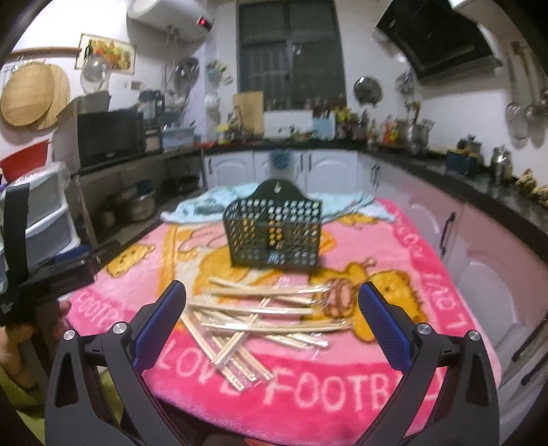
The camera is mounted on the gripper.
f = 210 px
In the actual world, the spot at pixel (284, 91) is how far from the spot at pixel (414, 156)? 65 inches.
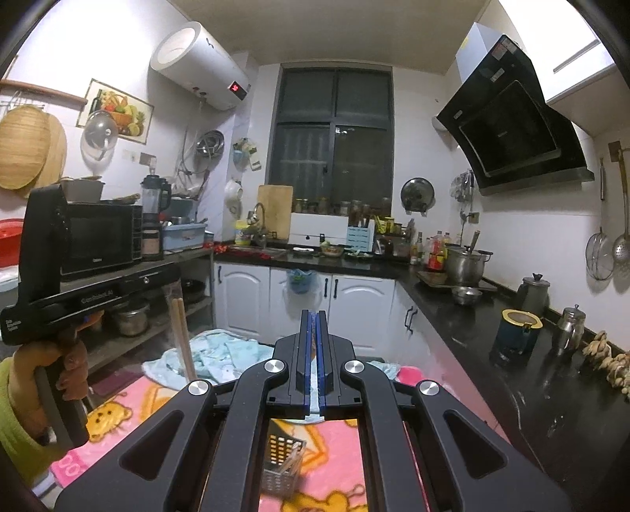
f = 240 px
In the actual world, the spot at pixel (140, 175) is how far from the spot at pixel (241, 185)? 39 inches.
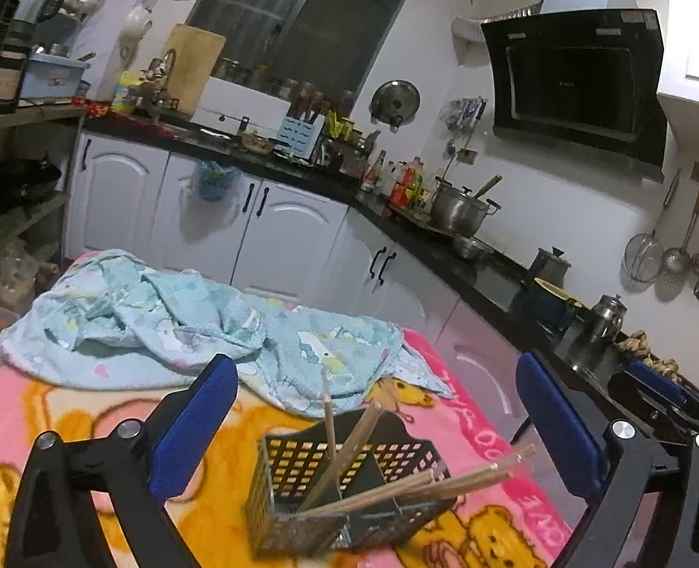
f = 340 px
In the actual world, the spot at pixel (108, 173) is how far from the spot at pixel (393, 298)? 48 inches.
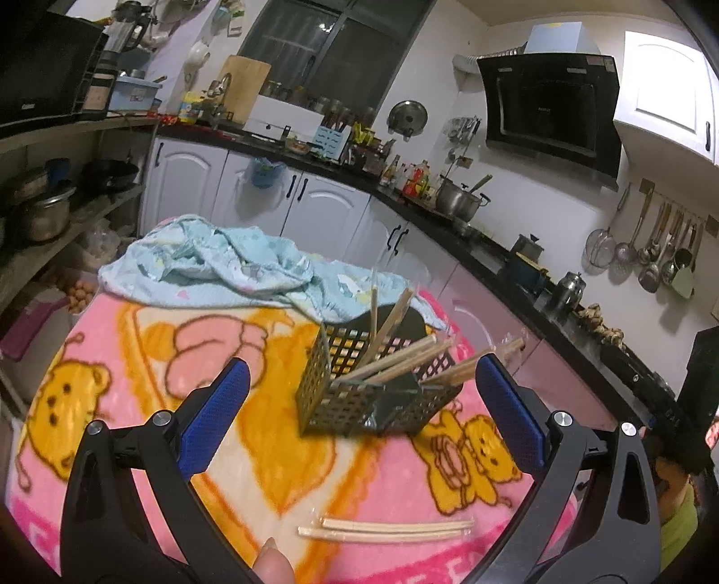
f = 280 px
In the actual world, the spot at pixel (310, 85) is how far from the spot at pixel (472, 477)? 87 inches.
